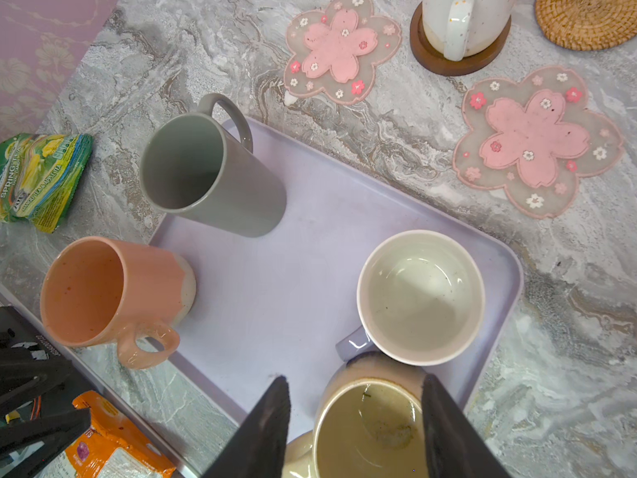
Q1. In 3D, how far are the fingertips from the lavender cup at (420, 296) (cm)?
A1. 18.5

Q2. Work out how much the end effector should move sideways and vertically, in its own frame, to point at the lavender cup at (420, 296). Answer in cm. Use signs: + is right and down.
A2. 6.7, 8.4

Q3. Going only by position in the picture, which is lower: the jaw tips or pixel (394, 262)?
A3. the jaw tips

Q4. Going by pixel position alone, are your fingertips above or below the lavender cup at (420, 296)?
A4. below

